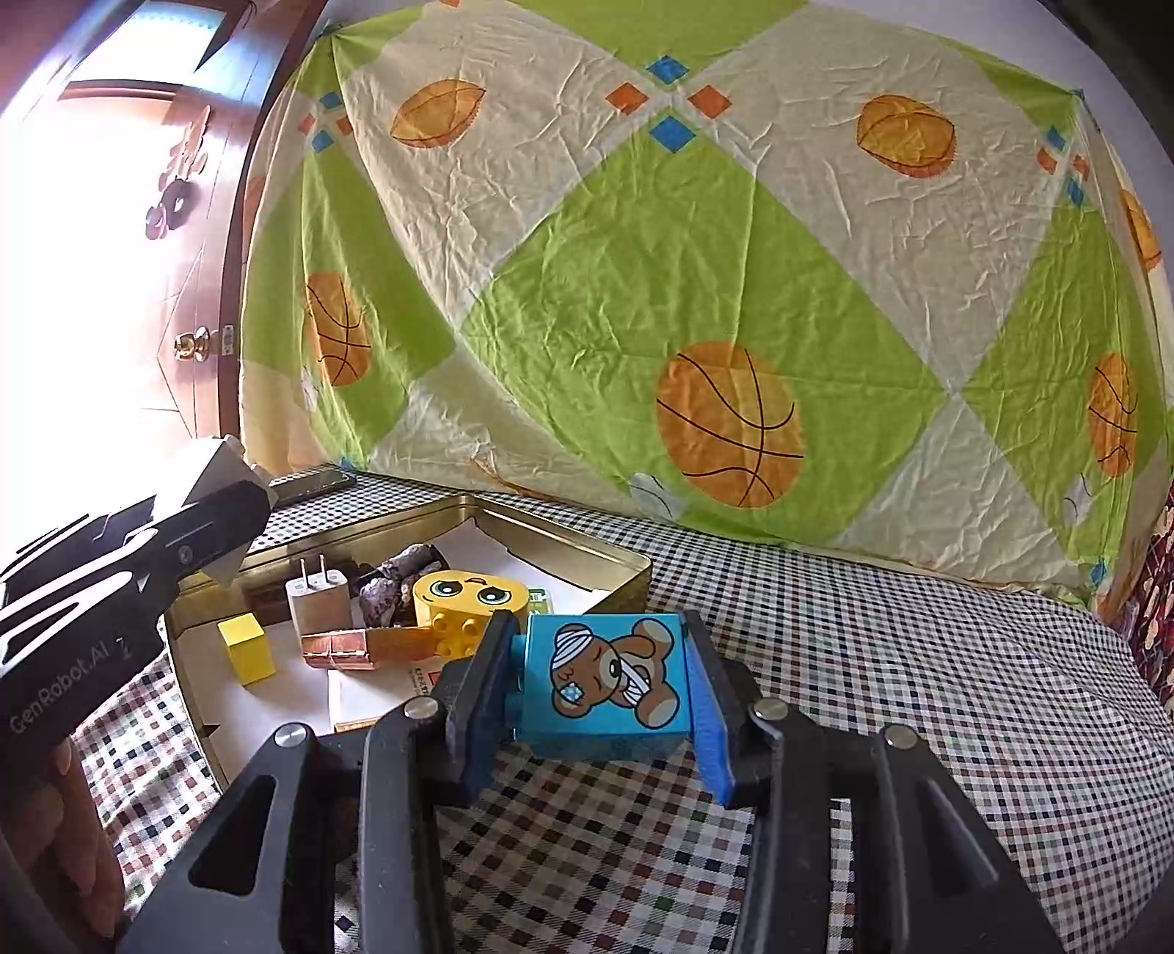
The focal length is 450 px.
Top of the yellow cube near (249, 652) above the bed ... 0.04 m.
